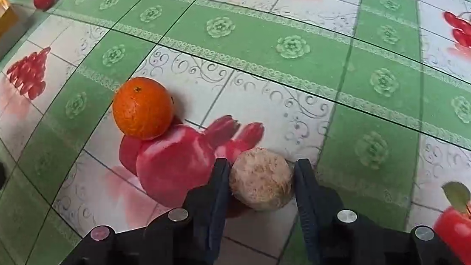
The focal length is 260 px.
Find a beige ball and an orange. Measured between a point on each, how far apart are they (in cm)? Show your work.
Beige ball: pixel (260, 179), depth ≈ 11.2 cm
Orange: pixel (143, 107), depth ≈ 12.5 cm
Offset across the image ≈ 6.8 cm
Depth offset = 12.5 - 11.2 = 1.3 cm
Distance = √(offset across the image² + depth offset²) = √(6.8² + 1.3²) = 6.9 cm
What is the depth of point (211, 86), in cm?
16.1
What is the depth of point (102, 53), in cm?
18.2
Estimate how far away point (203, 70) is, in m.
0.169
